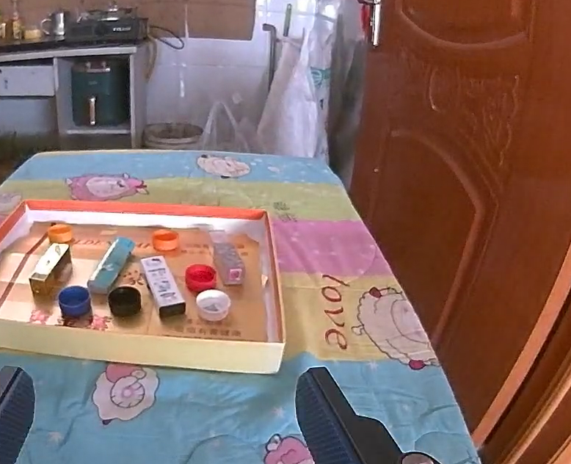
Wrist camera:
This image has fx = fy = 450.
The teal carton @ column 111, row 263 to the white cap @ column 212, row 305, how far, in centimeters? 11 cm
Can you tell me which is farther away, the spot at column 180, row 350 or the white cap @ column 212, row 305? the white cap @ column 212, row 305
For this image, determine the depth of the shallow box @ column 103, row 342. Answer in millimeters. 317 mm
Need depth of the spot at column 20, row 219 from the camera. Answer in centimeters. 47 cm
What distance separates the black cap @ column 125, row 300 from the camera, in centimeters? 39 cm
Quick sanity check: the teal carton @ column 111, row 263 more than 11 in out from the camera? yes
